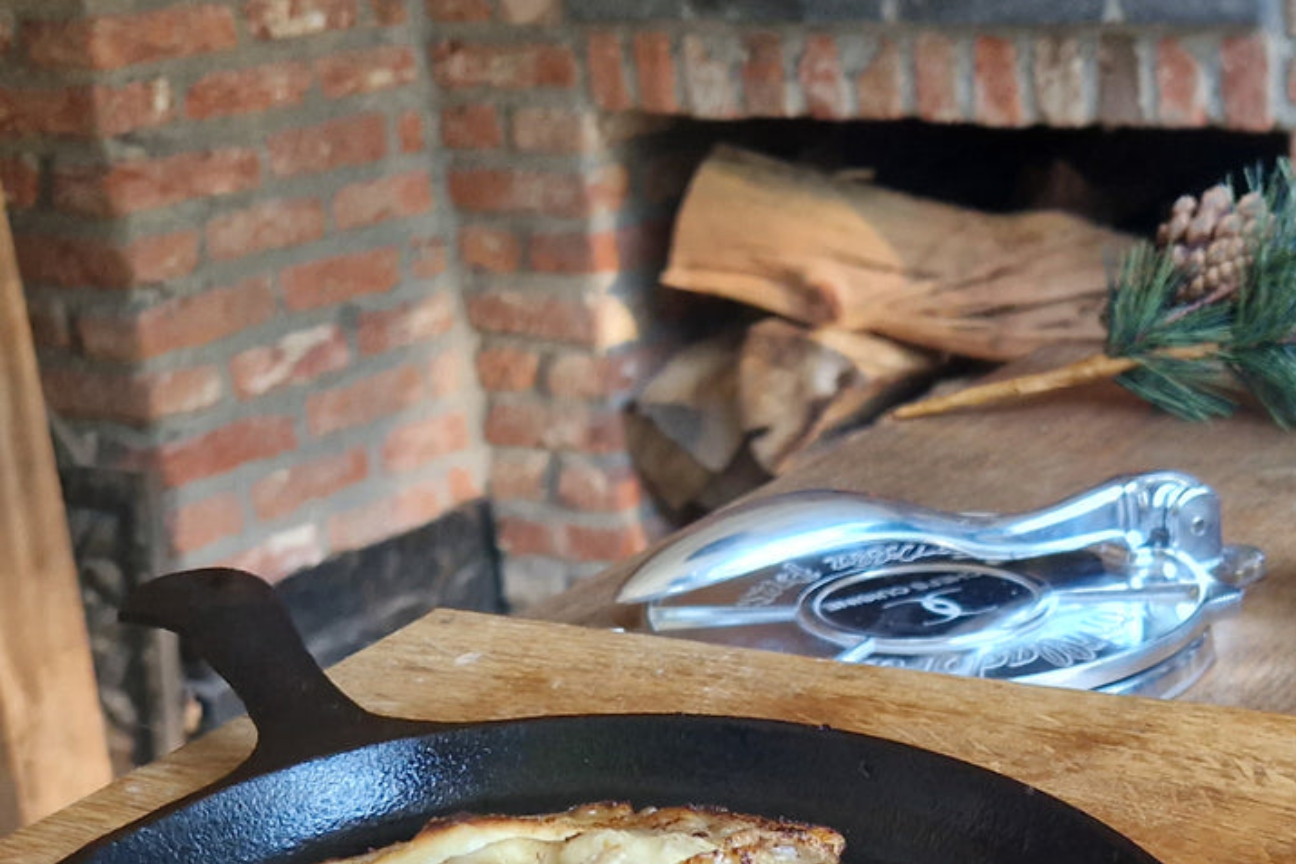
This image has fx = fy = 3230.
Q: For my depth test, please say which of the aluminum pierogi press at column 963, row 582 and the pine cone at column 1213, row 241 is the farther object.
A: the pine cone
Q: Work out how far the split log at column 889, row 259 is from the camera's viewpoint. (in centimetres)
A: 182 cm
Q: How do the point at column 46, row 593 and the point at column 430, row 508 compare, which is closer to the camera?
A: the point at column 46, row 593
